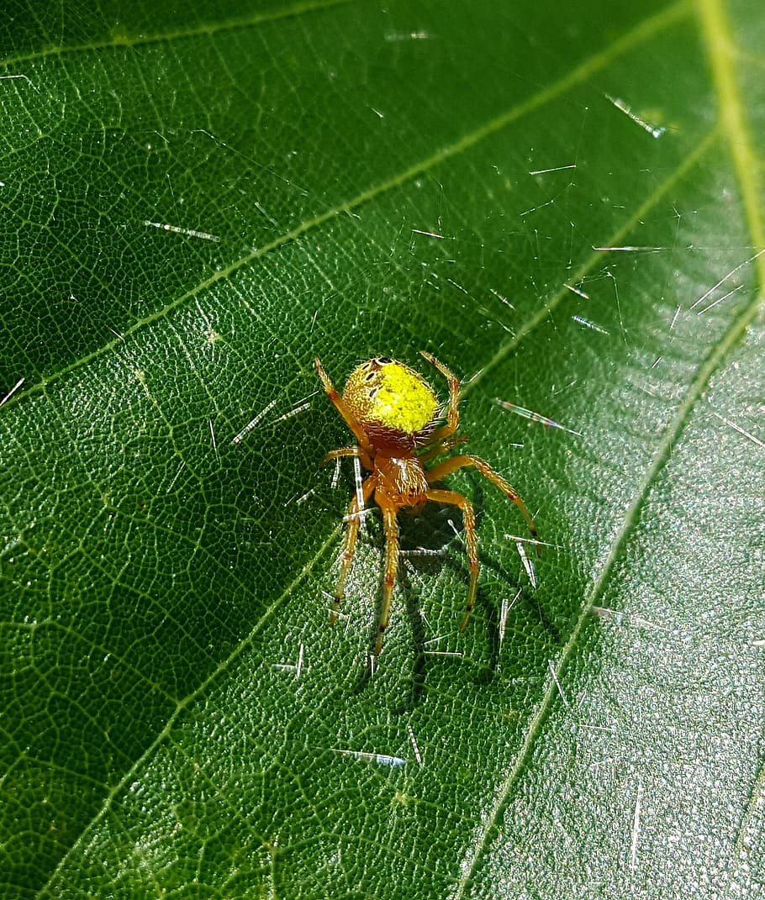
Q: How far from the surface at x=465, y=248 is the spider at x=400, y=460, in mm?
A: Looks like 12 mm.
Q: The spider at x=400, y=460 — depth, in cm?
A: Close to 5.8 cm.
